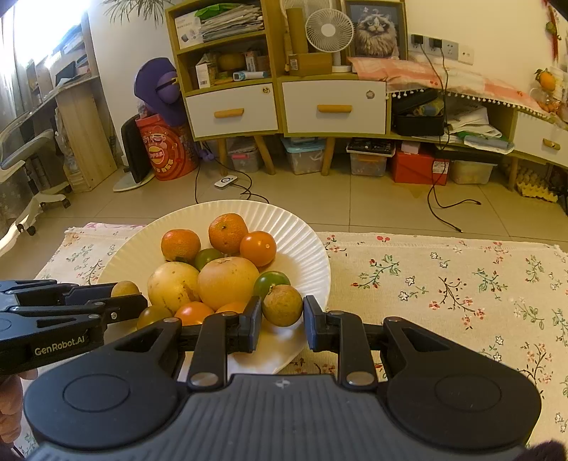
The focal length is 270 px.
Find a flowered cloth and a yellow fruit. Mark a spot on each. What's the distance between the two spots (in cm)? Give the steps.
Flowered cloth: at (497, 298), depth ≈ 18.2 cm
Yellow fruit: at (225, 281), depth ≈ 19.0 cm
Gap in the image plane ≈ 24.6 cm
Depth gap = 19.0 − 18.2 = 0.8 cm
Distance = √(gap in the image plane² + depth gap²) = √(24.6² + 0.8²) = 24.6 cm
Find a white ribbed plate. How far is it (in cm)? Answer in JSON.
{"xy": [300, 256], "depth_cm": 21.8}
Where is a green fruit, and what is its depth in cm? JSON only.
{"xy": [206, 255], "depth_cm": 23.3}
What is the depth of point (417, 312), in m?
0.19
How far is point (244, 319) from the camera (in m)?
0.10
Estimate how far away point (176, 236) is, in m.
0.23
